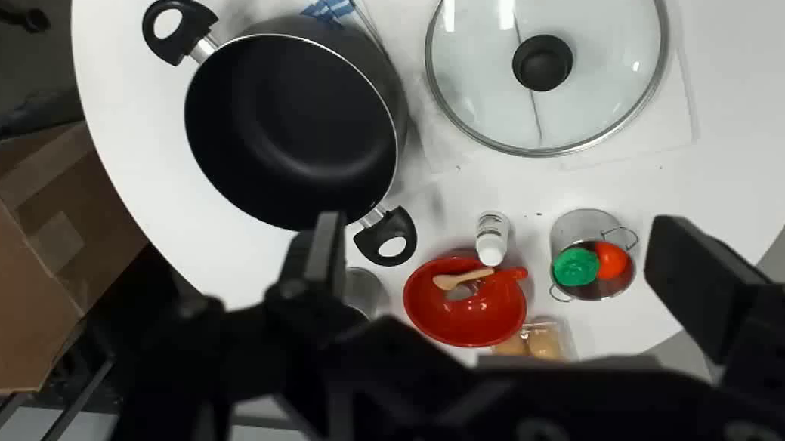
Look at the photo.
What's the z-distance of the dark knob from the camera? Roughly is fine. It's roughly 0.56 m from the lens.
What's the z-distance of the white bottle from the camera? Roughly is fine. It's roughly 0.71 m from the lens.
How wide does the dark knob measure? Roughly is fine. Around 0.06 m, I'd say.
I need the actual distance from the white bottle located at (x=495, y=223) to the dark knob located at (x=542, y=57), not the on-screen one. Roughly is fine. Estimated: 0.24 m.
